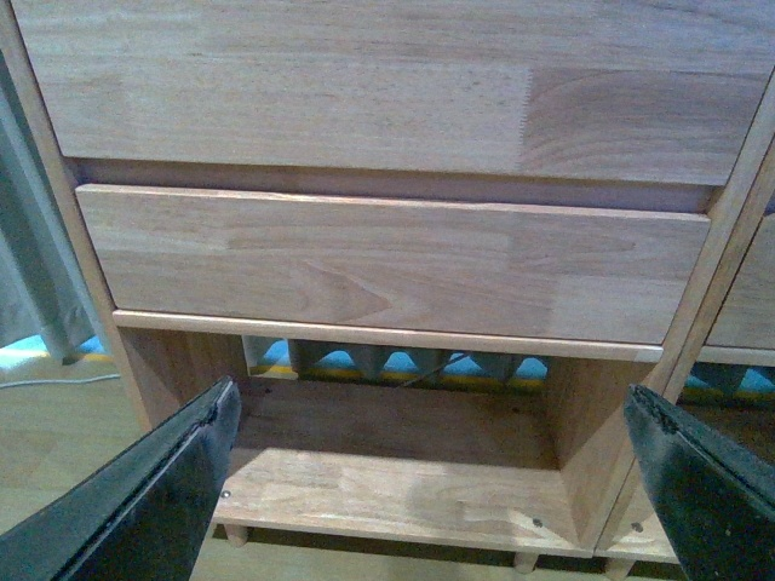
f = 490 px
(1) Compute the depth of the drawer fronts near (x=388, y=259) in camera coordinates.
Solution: 43.0 cm
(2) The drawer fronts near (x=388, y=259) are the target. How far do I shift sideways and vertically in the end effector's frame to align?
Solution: Left: 0.8 cm, down: 11.7 cm
